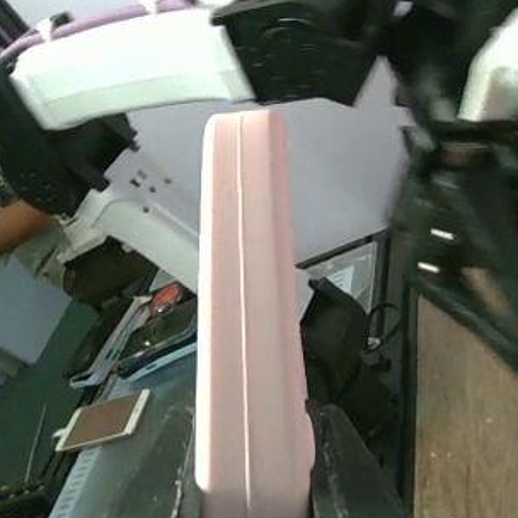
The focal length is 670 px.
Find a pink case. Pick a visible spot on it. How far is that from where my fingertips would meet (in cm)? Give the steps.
Where the fingertips would meet: at (273, 446), depth ≈ 9.5 cm
Pink case: at (253, 440), depth ≈ 7.9 cm
Ahead = object depth − fingertip depth = 7.9 − 9.5 = -1.6 cm
Right of the fingertips ≈ -0.3 cm
Down from the fingertips ≈ -0.6 cm
Distance = √(ahead² + right² + down²) = √((-1.6)² + (-0.3)² + (-0.6)²) = 1.7 cm
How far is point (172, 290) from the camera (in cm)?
107.9
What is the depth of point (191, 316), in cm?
93.5
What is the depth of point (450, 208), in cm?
25.0
